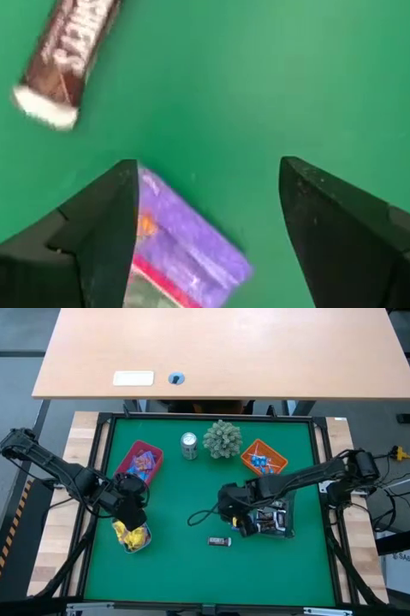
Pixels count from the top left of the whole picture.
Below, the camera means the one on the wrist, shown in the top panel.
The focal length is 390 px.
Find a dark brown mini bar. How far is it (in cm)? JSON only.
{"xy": [73, 31], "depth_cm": 17.2}
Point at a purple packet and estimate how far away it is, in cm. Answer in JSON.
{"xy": [177, 260], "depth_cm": 16.6}
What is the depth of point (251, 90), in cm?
17.9
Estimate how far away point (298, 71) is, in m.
0.179
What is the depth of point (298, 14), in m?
0.179
